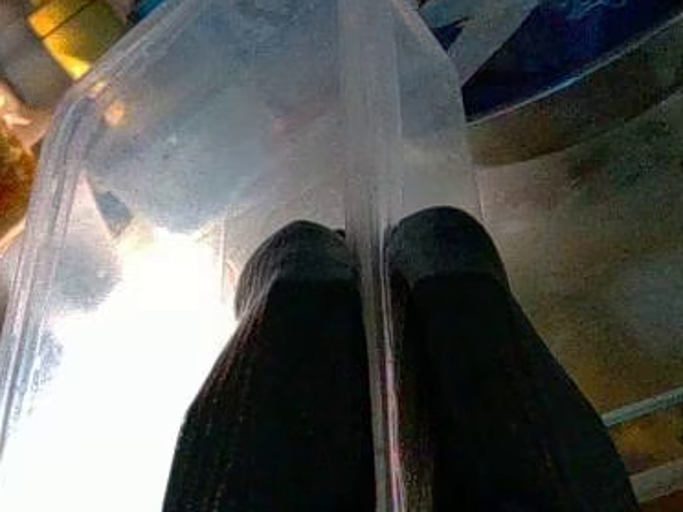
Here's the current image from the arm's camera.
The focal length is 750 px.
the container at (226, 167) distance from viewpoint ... 7 inches
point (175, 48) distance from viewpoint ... 7 inches
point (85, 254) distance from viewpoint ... 8 inches
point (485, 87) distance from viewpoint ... 8 inches
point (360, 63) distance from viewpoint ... 4 inches
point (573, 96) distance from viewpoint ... 8 inches
